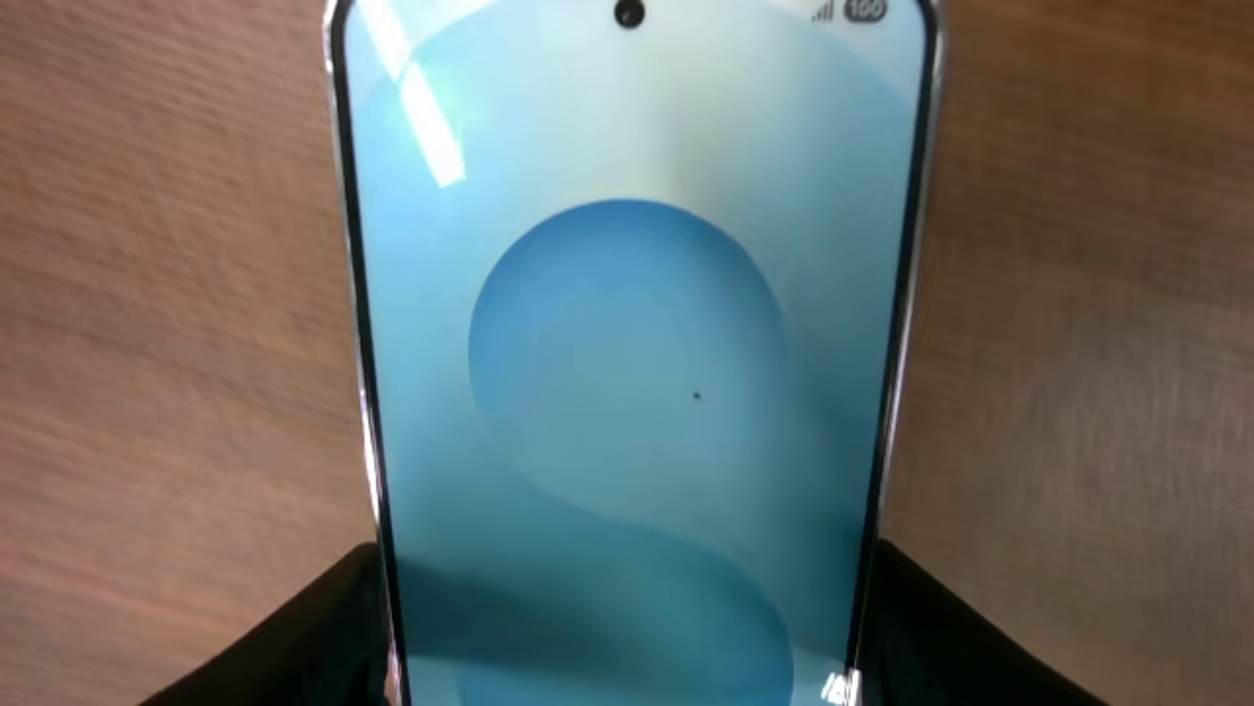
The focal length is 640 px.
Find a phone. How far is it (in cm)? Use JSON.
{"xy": [633, 165], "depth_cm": 7.0}
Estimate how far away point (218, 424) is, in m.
0.10
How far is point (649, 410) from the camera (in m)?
0.08
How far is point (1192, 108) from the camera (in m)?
0.08
